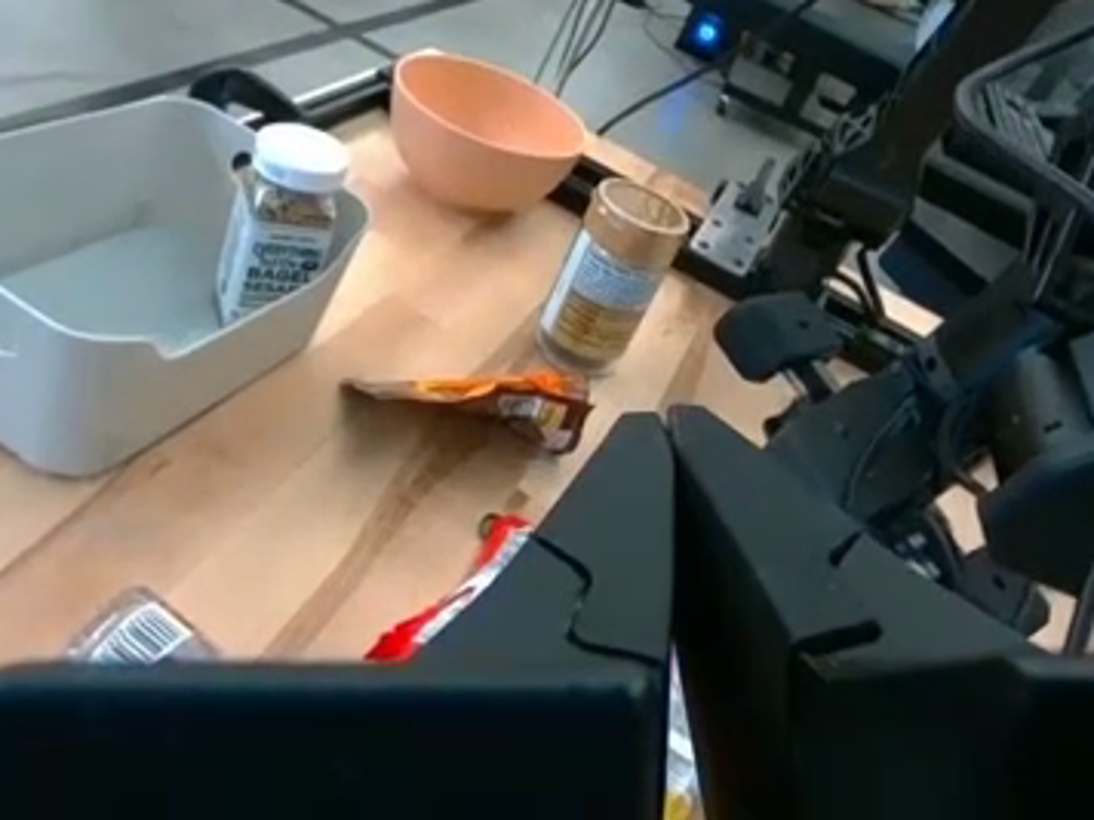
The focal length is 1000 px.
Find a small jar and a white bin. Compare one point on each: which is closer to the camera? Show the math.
Small jar: pixel (625, 247), depth ≈ 56.9 cm
White bin: pixel (50, 222), depth ≈ 49.6 cm
Depths: 49.6 < 56.9
Closer: white bin
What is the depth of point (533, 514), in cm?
49.9
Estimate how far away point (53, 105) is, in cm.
228.8
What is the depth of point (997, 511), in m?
0.329
